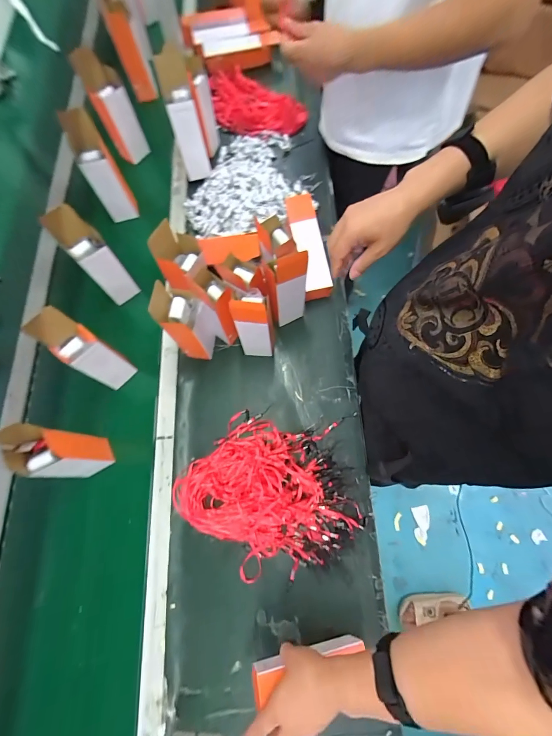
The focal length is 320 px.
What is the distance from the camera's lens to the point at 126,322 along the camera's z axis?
79.5cm

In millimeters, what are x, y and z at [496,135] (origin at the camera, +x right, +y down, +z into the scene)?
(264, -278, 383)

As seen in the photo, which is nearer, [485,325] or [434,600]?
[485,325]

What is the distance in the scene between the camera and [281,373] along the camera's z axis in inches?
29.03

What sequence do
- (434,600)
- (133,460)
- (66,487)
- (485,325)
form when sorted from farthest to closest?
(434,600) → (133,460) → (66,487) → (485,325)

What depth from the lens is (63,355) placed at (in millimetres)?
572

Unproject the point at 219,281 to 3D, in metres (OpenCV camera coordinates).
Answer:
(-0.111, -0.169, 0.627)

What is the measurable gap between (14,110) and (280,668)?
1.812 m

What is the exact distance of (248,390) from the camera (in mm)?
729

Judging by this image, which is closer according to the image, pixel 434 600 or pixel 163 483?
pixel 163 483

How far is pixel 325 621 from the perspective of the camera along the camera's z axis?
591mm

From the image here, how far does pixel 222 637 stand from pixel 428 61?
1.085m

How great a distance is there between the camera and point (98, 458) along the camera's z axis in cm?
62.7

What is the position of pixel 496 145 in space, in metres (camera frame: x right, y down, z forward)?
(0.266, -0.268, 0.386)

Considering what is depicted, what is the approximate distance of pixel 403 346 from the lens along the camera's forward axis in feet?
1.271

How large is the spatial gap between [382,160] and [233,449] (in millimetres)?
781

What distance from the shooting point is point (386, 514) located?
135.6cm

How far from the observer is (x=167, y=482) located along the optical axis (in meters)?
0.668

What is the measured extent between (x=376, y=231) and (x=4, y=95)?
1.494 meters

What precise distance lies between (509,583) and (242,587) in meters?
1.235

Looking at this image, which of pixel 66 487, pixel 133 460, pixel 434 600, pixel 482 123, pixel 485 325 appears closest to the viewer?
pixel 485 325

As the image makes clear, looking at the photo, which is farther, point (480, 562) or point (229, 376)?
point (480, 562)

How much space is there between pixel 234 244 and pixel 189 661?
800 millimetres
